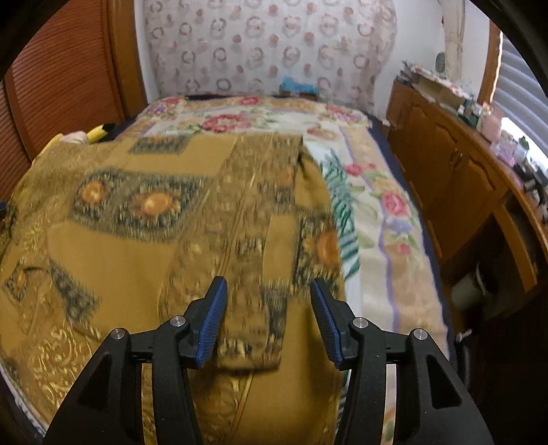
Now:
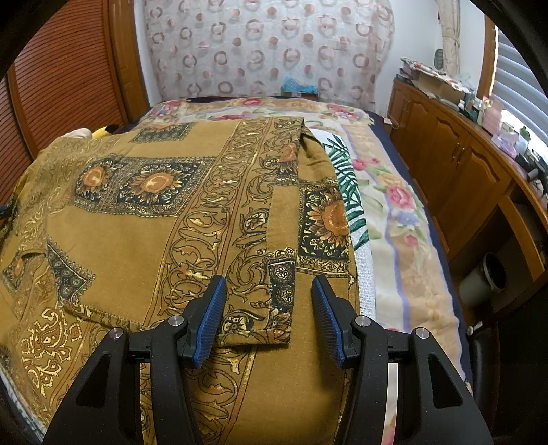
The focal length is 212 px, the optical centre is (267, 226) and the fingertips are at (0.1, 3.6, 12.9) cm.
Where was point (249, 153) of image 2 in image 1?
[247, 175]
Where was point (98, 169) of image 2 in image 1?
[96, 184]
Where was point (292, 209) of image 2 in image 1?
[288, 239]
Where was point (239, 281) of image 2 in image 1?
[237, 307]
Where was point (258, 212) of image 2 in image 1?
[255, 240]
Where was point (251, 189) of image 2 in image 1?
[249, 215]
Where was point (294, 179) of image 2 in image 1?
[290, 207]
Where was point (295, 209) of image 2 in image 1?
[291, 239]
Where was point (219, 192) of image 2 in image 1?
[217, 218]
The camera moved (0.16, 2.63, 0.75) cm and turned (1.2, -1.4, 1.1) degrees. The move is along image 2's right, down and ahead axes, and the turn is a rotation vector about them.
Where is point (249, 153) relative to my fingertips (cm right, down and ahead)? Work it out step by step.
Same point in image 1: (247, 175)
Lens distortion: too large to triangulate
Depth ~ 19.5 cm
Right of the camera ~ -1.7 cm
Down from the camera ~ -7.1 cm
Offset = (right, down, depth) - fingertips = (-1.7, -7.1, 19.5) - (0.1, 3.6, 12.9) = (-1.8, -10.7, 6.6) cm
Would closing now pinch that exact spot? no
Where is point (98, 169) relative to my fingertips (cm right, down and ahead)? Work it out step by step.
Same point in image 1: (96, 184)
Lens distortion: too large to triangulate
Depth ~ 19.8 cm
Right of the camera ~ -21.6 cm
Down from the camera ~ -7.3 cm
Offset = (right, down, depth) - fingertips = (-21.6, -7.3, 19.8) - (0.1, 3.6, 12.9) = (-21.7, -10.9, 6.9) cm
Would closing now pinch that exact spot? no
